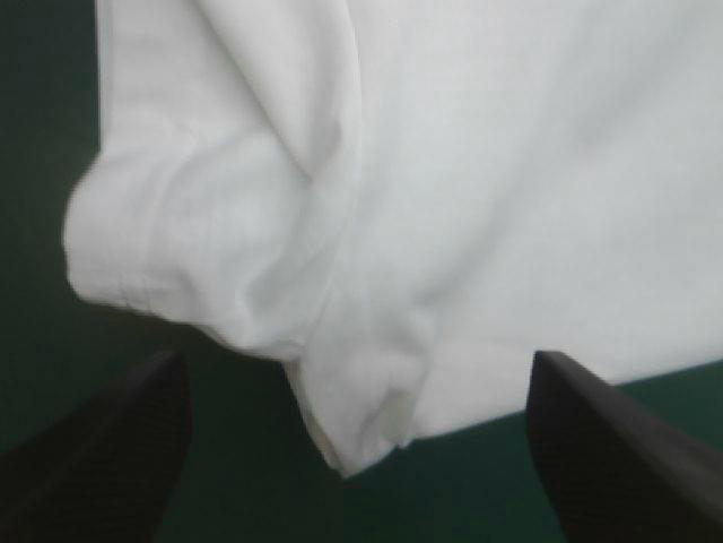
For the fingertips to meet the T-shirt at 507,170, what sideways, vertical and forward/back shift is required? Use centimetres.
Right by 4.2 centimeters, then up by 3.5 centimeters, then forward by 5.6 centimeters
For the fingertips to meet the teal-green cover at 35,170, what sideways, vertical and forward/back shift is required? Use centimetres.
Left by 9.1 centimeters, then up by 3.5 centimeters, then forward by 5.5 centimeters
